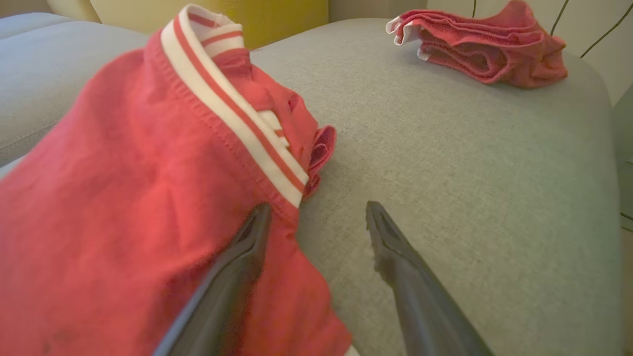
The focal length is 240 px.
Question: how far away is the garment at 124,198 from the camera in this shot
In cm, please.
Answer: approx. 8.0 centimeters

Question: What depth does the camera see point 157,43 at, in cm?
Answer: approx. 9.9 centimeters

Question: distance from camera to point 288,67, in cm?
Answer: approx. 29.4 centimeters

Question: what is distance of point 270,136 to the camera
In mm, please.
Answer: approx. 97 millimeters

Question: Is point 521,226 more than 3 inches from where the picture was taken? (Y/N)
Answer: Y

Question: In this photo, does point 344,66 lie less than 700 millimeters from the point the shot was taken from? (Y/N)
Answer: Y

